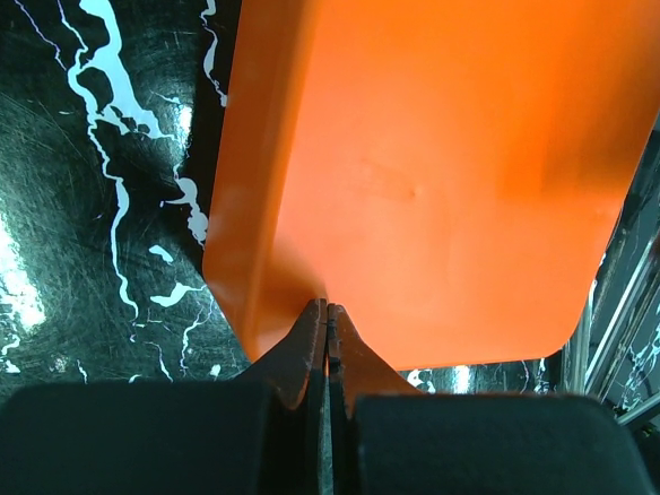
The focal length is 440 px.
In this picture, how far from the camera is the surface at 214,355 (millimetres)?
215
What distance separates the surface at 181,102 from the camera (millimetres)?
171
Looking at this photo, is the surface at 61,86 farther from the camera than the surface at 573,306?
no
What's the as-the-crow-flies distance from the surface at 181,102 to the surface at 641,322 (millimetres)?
456
